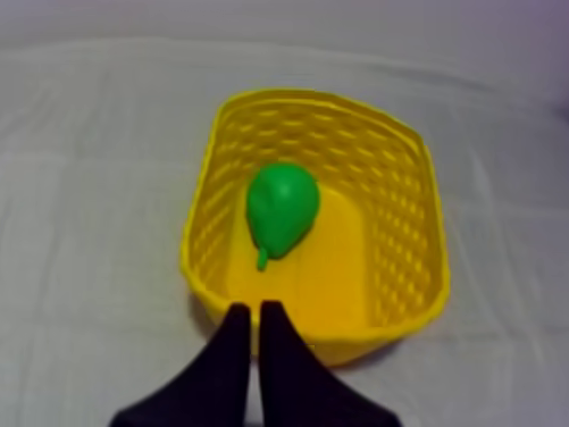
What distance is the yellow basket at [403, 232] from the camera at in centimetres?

36.1 cm from the camera.

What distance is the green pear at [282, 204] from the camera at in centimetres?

35.4 cm from the camera.

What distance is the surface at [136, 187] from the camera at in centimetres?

39.8 cm from the camera.

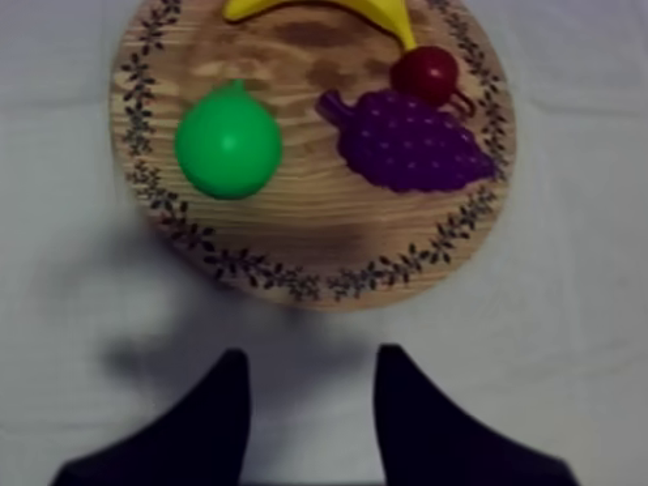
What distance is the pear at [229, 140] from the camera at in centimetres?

27.5 cm from the camera.

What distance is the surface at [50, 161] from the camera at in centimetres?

30.2 cm from the camera.

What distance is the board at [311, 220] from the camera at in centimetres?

33.6 cm from the camera.

